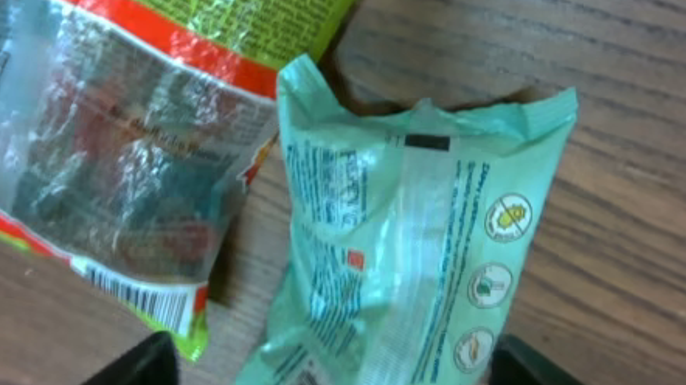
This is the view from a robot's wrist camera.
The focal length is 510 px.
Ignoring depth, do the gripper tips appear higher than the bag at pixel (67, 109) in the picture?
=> no
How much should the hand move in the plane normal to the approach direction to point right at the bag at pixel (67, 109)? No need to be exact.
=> 7 centimeters to the left, 3 centimeters up
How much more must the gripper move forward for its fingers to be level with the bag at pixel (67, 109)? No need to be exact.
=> around 6 centimeters
